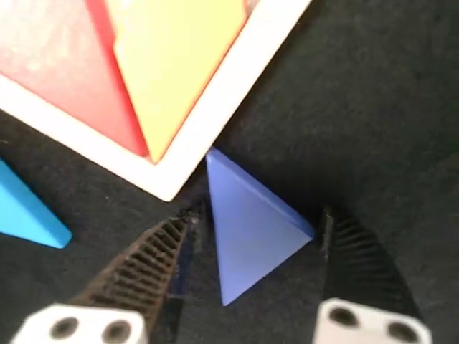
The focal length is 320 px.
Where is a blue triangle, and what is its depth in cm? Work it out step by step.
Location: (260, 231)
Edges: (215, 227), (301, 217)
Size in the image = sqrt((301 - 215)**2 + (227 - 217)**2) = 87 px
True size ~ 3.0 cm
Depth = focal length * true size / size in the image = 320 * 3.0 / 87 = 11.0 cm
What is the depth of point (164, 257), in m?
0.097
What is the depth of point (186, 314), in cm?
14.3
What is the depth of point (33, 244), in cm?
12.8
